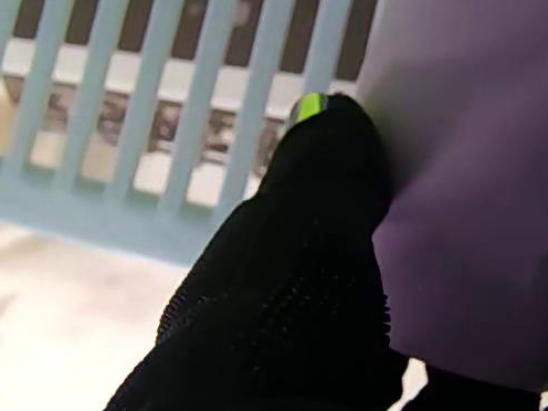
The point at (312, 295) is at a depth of 3.2 inches.
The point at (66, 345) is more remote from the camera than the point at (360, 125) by 16.0 inches.
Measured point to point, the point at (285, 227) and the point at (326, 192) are 0.4 inches apart.
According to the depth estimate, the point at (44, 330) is 20.8 inches from the camera.
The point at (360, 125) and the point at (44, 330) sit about 18.6 inches from each other.
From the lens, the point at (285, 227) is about 3.4 inches away.
